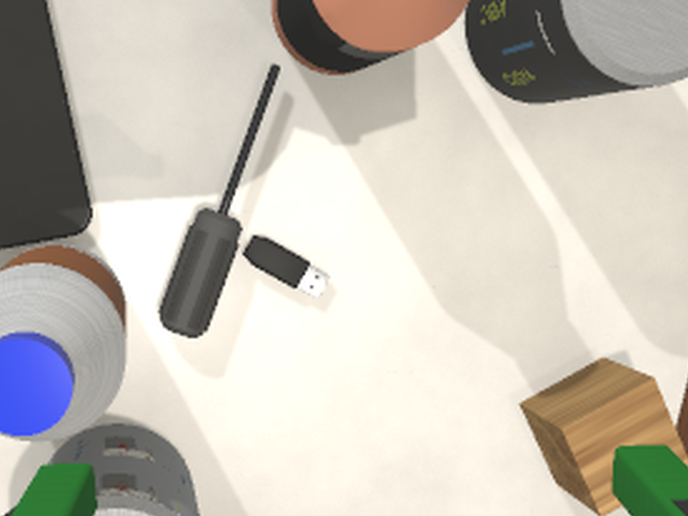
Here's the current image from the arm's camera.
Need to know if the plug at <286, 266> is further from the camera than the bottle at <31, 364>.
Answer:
Yes
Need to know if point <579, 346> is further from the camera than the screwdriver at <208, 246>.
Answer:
Yes
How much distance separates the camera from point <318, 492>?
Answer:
Approximately 47.2 centimetres
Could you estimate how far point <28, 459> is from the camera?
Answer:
Approximately 43.9 centimetres
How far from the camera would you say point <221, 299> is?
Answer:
Approximately 45.2 centimetres
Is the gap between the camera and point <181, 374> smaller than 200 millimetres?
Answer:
No
